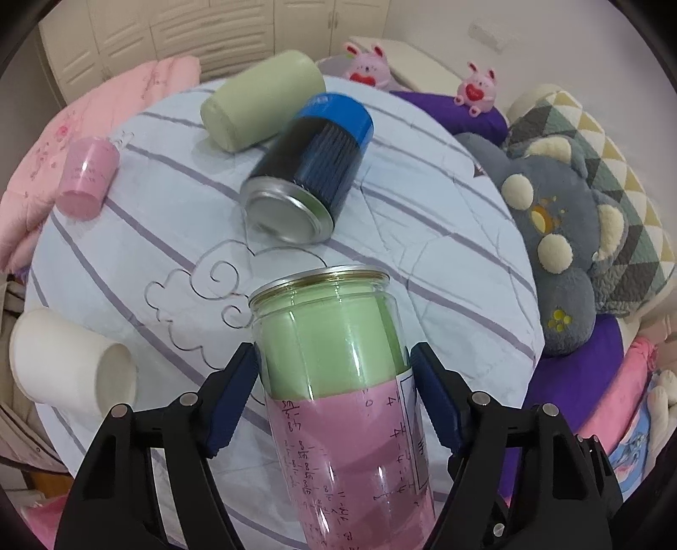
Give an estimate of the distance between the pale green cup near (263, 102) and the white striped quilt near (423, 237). Approximately 17.5 centimeters.
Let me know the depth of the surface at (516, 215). Looks like 51.8 centimeters.
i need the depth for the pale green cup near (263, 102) It's roughly 18.0 centimeters from the lens.
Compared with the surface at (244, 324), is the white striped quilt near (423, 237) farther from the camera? Yes.
